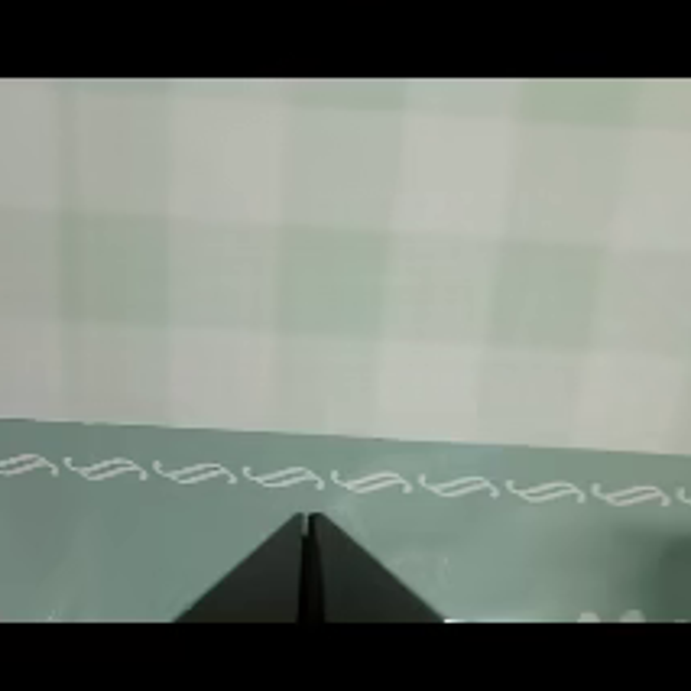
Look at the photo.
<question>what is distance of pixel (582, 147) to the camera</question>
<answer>About 0.292 m.</answer>
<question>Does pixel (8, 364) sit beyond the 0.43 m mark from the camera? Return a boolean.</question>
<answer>false</answer>
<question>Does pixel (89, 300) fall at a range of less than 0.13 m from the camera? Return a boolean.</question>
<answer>false</answer>
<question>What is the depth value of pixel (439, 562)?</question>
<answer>0.331 m.</answer>
